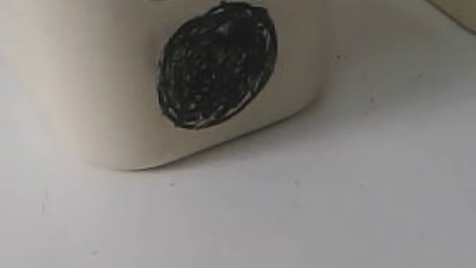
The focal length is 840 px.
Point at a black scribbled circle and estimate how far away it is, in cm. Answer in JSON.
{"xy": [217, 62], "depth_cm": 41.9}
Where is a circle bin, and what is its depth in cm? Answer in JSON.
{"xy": [154, 65], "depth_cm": 40.7}
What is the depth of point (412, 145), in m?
0.431
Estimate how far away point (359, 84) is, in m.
0.488
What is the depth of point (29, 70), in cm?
47.0
